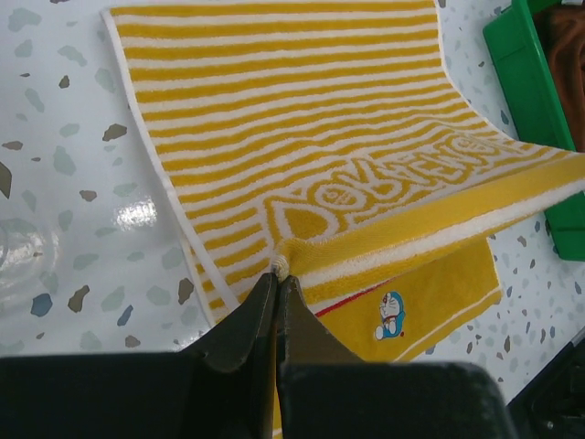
**Need the closer of pixel (x=33, y=262) and pixel (x=442, y=220) to the camera.
A) pixel (x=442, y=220)
B) pixel (x=33, y=262)**
A

**Does pixel (x=366, y=20) or pixel (x=109, y=58) sit farther from the camera?
A) pixel (x=109, y=58)
B) pixel (x=366, y=20)**
B

**How much distance separates the camera from pixel (x=45, y=348)?
A) 138 mm
B) 423 mm
C) 241 mm
D) 79 mm**
C

**Pixel (x=515, y=244) or pixel (x=38, y=92), farther from camera?
A) pixel (x=38, y=92)
B) pixel (x=515, y=244)**
B

**Not the pixel distance, the real one: how far is pixel (x=109, y=58) from pixel (x=38, y=92)?
A) 56 mm
B) 36 mm**
A

